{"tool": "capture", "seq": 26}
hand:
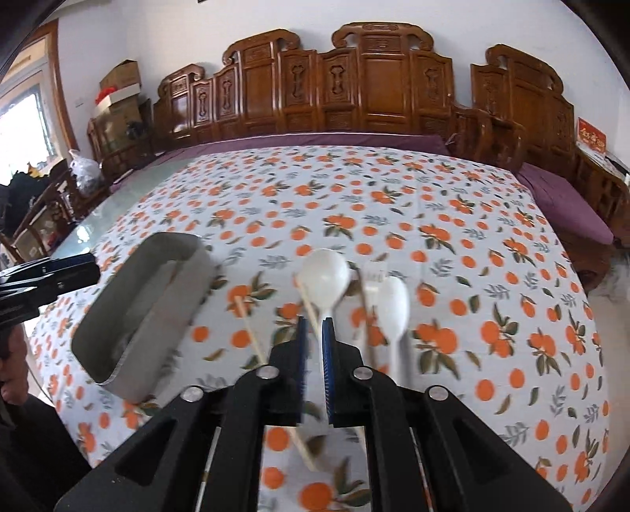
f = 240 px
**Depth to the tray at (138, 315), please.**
It's about 0.255 m away.

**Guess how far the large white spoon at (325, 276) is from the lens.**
Close to 0.253 m.

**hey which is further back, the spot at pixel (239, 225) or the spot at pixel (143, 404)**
It would be the spot at pixel (239, 225).

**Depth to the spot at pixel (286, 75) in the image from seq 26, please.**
Approximately 1.034 m.

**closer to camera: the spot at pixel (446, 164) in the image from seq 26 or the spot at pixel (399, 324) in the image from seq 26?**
The spot at pixel (399, 324) in the image from seq 26.

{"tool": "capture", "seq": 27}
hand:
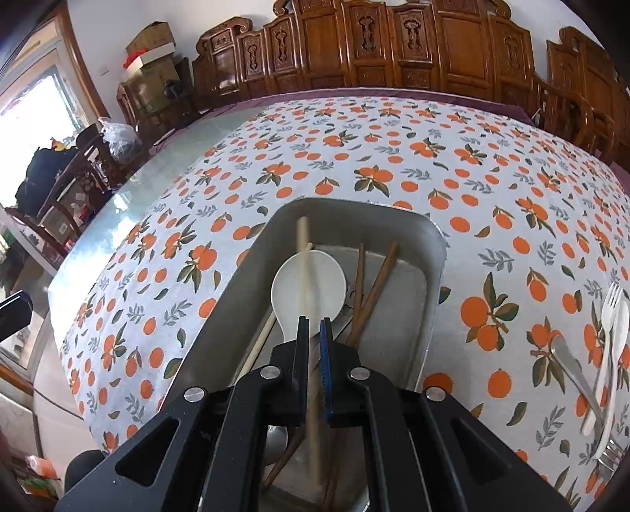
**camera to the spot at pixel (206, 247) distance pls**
Approximately 0.259 m.

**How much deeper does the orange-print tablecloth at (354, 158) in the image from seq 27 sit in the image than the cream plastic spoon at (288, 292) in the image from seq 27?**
Estimated 0.133 m.

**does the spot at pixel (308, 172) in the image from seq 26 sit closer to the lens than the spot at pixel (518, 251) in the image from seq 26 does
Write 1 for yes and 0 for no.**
0

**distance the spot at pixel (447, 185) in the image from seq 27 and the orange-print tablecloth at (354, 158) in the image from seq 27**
About 0.130 m, straight-line.

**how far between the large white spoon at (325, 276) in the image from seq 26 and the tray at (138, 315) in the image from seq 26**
Roughly 0.250 m.

